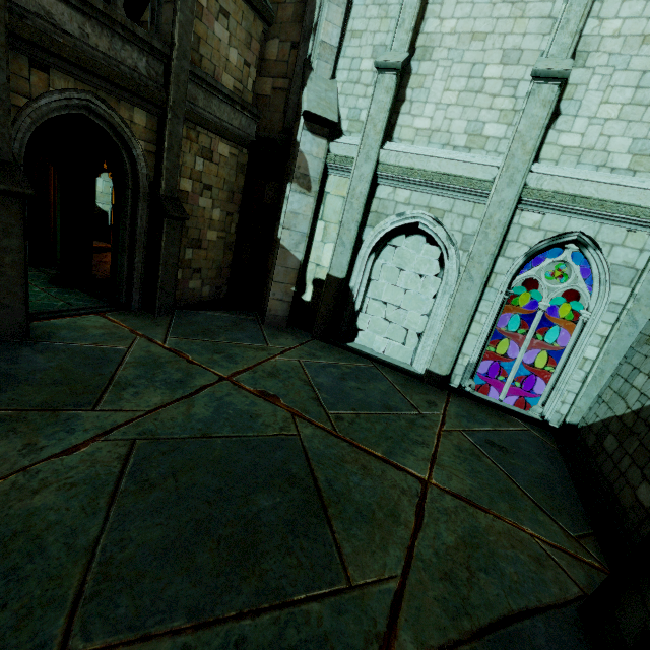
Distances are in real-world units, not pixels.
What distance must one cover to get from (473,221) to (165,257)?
7608 millimetres

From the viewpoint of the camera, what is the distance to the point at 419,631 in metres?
3.01

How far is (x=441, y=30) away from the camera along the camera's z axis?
25.2ft

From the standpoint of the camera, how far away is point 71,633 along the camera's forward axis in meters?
2.43

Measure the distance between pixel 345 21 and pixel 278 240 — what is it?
5.83 metres

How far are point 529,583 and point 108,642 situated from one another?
167 inches

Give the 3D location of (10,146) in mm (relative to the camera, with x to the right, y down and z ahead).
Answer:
(-5032, -2854, 5203)

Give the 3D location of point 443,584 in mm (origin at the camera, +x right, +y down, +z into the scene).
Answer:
(1271, 2787, 3490)

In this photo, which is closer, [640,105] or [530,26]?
[640,105]

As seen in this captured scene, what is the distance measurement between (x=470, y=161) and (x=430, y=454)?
6.41 metres

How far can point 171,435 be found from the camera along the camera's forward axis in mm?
4602

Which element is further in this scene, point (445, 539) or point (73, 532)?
point (445, 539)

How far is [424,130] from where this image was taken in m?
8.02

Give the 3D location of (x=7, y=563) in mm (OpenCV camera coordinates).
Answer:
(-2676, 2008, 2740)

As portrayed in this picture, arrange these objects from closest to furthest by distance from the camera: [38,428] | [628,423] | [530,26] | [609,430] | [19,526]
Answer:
[19,526] → [38,428] → [628,423] → [609,430] → [530,26]

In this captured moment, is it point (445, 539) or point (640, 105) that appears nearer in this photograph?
point (445, 539)

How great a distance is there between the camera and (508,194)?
714 cm

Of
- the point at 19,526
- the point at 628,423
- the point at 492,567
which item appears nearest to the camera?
the point at 19,526

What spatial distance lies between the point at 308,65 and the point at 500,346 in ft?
29.0

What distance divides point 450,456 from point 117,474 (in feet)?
16.6

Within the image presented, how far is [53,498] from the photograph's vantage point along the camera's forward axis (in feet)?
11.0

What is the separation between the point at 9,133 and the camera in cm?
514

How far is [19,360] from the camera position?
5387mm
